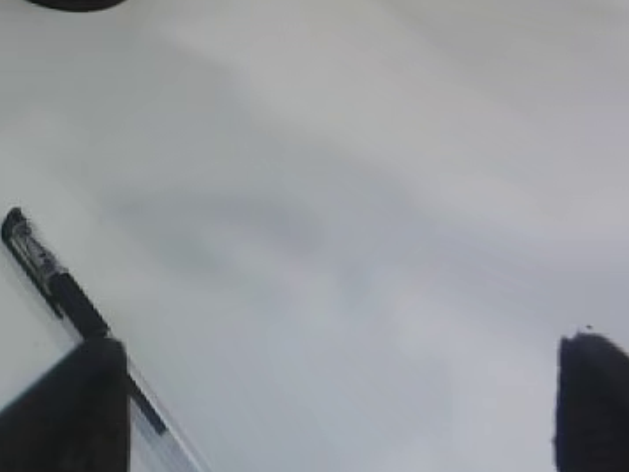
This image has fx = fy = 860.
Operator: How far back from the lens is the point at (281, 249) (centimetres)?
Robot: I'd say 39.2cm.
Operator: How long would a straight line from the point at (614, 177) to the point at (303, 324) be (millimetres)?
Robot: Just about 208mm.
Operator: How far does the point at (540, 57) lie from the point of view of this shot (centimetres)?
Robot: About 52.0cm from the camera.
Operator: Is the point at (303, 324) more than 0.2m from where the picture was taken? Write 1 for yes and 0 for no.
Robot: 1
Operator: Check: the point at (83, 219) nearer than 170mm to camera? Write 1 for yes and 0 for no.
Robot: 0
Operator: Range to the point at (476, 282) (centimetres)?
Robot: It's 40.7cm away.
